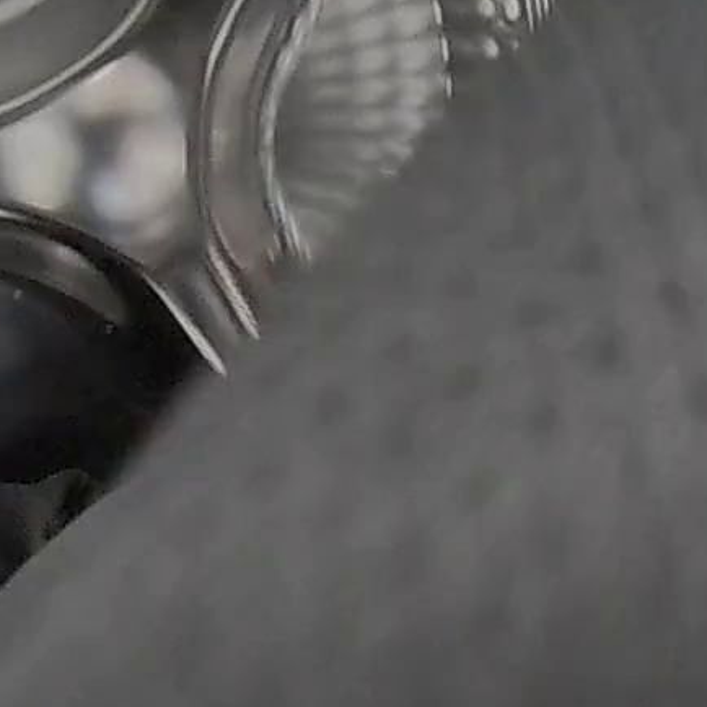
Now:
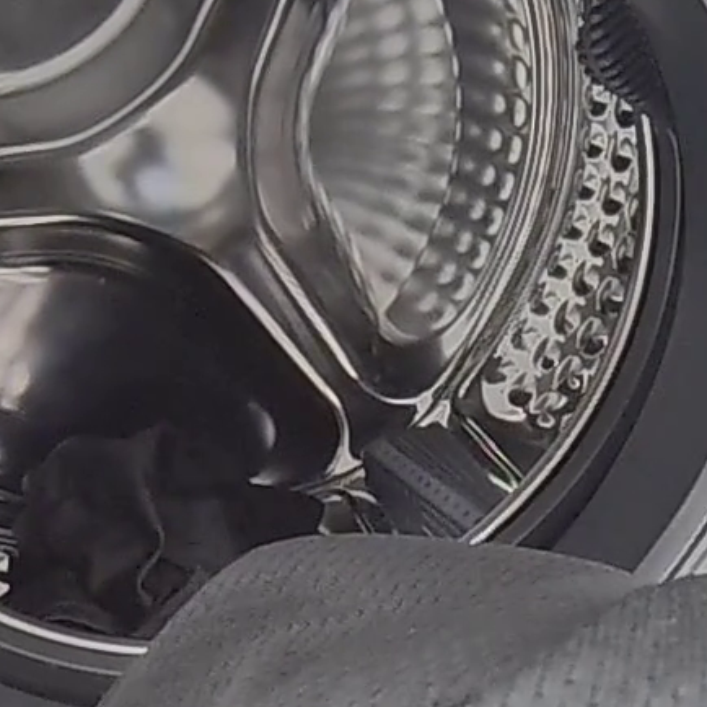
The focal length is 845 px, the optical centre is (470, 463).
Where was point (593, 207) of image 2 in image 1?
hidden
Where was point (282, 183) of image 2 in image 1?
[240, 195]
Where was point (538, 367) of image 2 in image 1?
hidden
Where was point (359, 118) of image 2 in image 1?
[336, 123]
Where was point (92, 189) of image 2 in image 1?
[12, 177]
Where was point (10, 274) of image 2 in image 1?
out of view
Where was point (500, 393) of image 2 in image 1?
hidden
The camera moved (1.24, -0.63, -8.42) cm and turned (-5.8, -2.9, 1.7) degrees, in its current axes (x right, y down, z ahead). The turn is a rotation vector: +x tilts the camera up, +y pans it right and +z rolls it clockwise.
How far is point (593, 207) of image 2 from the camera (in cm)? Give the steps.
Same point in image 1: hidden, so can't triangulate
Depth by eye ≈ 50.5 cm
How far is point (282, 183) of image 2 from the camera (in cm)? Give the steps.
Same point in image 1: (240, 195)
Lens distortion: too large to triangulate
Depth by eye ≈ 45.2 cm
